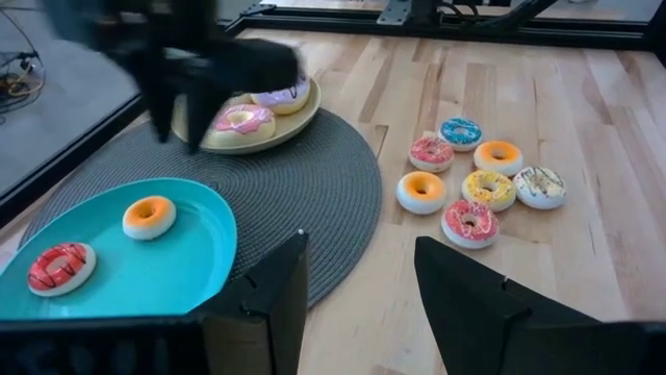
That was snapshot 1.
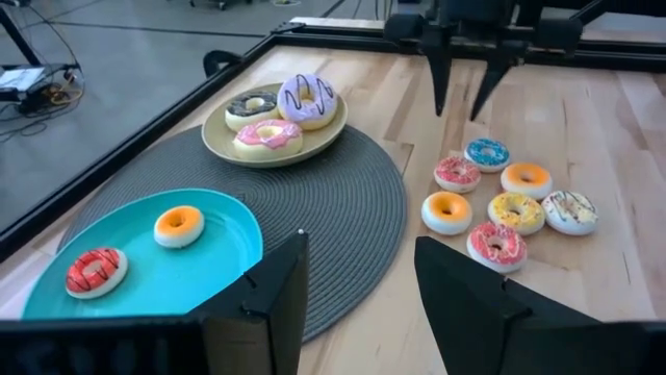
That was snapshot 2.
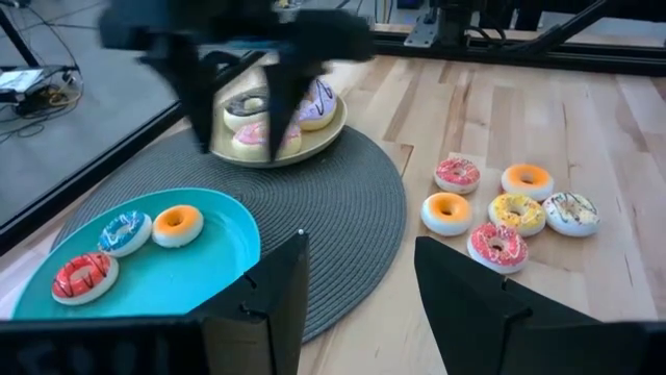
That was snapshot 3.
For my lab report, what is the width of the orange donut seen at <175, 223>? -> 46 millimeters
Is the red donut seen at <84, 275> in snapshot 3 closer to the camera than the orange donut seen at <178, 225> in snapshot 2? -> yes
